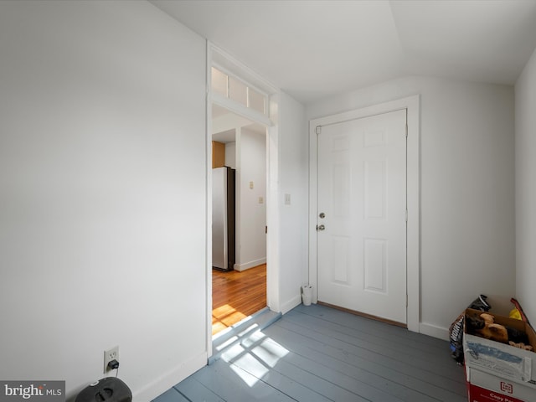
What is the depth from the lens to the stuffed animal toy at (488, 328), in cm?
161.4
